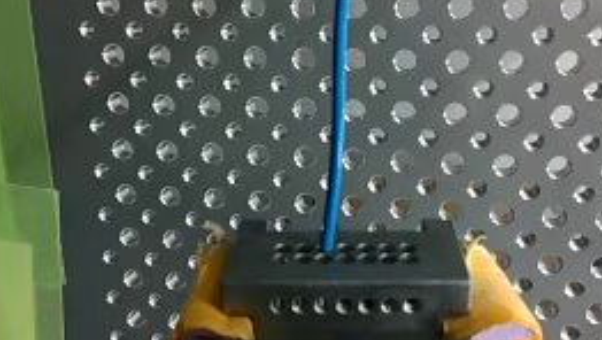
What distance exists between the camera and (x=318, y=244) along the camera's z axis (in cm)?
12.5

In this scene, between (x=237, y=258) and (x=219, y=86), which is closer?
(x=237, y=258)

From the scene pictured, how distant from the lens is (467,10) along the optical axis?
0.840 feet

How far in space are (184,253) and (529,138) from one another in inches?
6.08

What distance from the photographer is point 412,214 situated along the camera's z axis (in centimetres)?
28.2

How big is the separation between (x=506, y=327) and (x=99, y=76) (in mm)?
226

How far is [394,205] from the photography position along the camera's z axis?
0.284m

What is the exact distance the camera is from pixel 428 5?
0.258m

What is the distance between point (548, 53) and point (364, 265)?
0.169m

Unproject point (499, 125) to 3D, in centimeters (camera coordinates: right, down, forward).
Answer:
(7.7, -1.7, 26.5)

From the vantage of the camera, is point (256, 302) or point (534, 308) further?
point (534, 308)

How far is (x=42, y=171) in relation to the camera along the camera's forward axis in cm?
31.2

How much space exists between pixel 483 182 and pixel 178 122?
128 mm

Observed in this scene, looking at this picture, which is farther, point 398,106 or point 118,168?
point 118,168

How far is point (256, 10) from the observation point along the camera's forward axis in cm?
27.3

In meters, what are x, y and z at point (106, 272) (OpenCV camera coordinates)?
(-0.088, 0.046, 0.319)

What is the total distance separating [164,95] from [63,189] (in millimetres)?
66

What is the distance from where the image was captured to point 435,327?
0.382 ft

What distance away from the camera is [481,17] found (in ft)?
0.839

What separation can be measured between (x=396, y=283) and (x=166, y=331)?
0.227 metres

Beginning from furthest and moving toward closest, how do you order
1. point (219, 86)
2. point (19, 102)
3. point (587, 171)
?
point (19, 102), point (219, 86), point (587, 171)

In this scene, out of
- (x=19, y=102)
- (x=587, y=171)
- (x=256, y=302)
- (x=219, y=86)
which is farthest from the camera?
(x=19, y=102)

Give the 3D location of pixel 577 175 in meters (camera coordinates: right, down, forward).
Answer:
(0.107, 0.002, 0.264)
